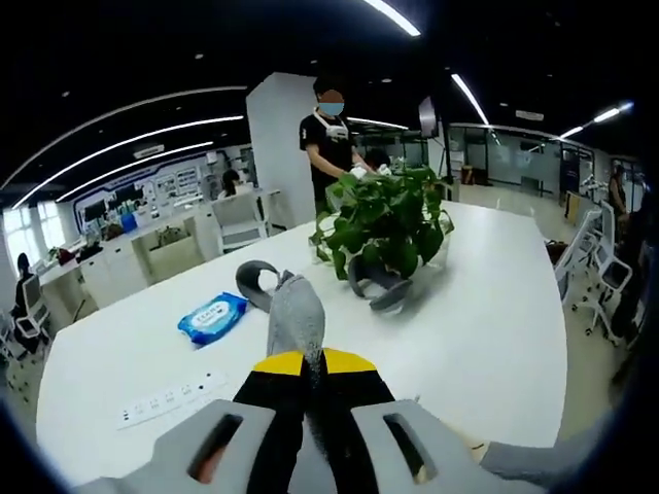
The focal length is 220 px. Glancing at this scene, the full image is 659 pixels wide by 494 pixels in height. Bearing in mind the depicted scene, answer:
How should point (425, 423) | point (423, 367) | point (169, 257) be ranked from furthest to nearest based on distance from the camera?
point (169, 257), point (423, 367), point (425, 423)

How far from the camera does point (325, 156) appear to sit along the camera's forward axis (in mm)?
1329

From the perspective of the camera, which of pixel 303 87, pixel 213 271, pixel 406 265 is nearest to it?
pixel 406 265

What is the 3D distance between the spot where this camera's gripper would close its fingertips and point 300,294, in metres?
0.027

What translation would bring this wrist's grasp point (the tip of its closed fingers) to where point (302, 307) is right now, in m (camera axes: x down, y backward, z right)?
(-0.017, -0.001, -0.009)

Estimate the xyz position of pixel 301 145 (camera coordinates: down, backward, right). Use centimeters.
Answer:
(-69.2, -132.5, -14.0)

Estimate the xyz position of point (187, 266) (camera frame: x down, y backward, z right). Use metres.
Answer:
(0.230, -2.765, -1.969)

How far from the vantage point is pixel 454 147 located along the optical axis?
5.613m

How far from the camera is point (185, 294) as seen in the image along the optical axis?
2.017 feet

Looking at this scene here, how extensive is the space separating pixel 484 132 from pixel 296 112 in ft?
19.043

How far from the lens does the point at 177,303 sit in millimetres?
569

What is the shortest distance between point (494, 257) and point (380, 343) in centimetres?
56.1

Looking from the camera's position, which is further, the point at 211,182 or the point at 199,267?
the point at 211,182

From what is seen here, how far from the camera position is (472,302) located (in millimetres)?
436

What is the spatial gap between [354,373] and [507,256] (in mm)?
834

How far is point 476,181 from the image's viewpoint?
17.728 feet

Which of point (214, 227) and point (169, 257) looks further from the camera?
point (169, 257)

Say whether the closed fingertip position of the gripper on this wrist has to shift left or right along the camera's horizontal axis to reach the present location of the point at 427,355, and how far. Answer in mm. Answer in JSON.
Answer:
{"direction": "right", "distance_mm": 196}

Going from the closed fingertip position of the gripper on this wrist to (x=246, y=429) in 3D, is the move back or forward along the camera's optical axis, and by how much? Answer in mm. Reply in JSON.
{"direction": "back", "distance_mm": 80}

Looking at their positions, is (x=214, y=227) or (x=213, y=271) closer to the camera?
(x=213, y=271)

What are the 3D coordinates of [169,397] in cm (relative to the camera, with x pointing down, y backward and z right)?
(28.1, -26.5, -29.2)

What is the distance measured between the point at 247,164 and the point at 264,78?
10.244 feet

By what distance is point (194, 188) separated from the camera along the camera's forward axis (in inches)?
205.33

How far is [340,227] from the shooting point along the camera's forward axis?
0.541 m

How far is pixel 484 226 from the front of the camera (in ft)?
2.842

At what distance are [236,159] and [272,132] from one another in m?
3.139

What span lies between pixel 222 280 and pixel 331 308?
40.1 centimetres
